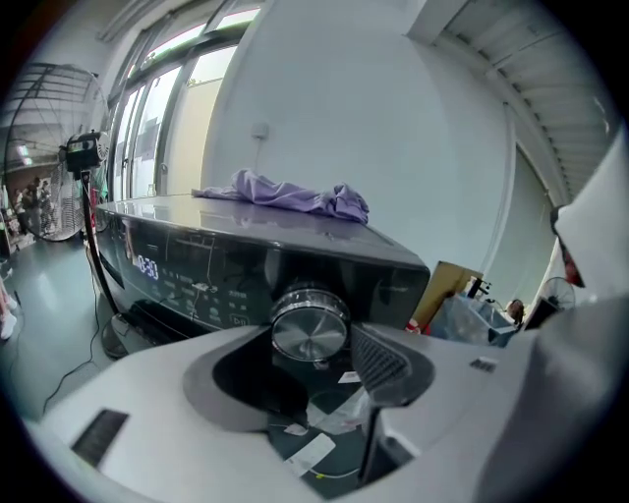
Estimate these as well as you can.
d_depth(the spot at pixel 416,315, the round silver dial located at 310,325) (cm):
94.6
the spot at pixel 398,274-the spot at pixel 257,120 closer to camera:
spot at pixel 398,274
shallower of the spot at pixel 229,302 and the spot at pixel 378,195:
spot at pixel 229,302
